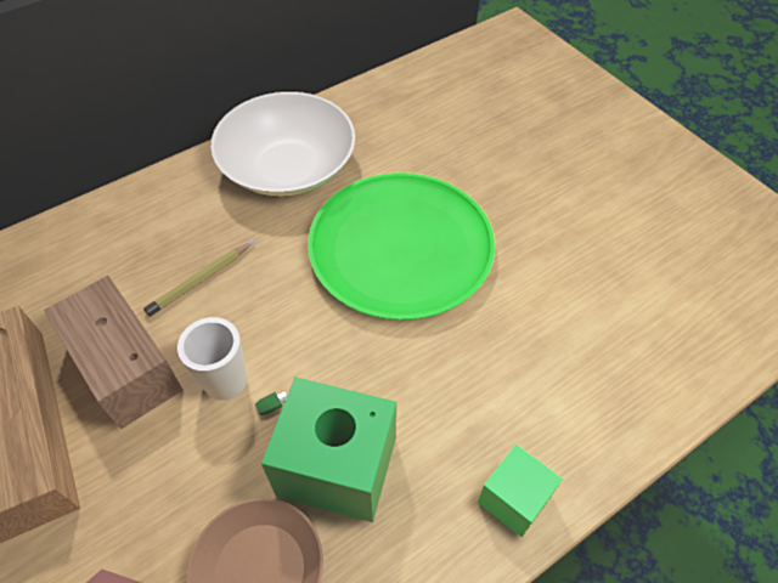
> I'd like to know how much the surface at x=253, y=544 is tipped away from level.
0 deg
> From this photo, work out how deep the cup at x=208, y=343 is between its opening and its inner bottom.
2.5in
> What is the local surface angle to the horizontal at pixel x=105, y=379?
0 deg
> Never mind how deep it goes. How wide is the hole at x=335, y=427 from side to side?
1.2in
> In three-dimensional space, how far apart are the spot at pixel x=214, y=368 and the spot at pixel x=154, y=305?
5.6in
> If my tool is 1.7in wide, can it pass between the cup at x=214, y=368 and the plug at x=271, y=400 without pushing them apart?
no
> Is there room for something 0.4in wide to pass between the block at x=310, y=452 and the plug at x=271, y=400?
yes
